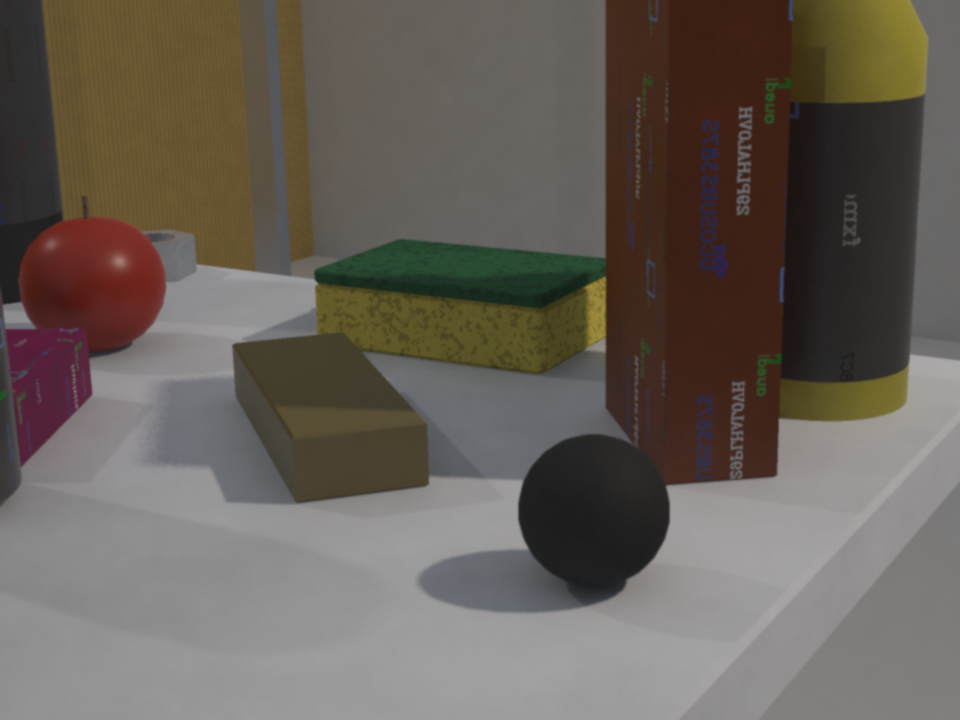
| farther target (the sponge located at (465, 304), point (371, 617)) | sponge located at (465, 304) |
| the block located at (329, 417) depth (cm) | 51.5 |
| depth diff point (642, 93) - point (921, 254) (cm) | -339.8 |
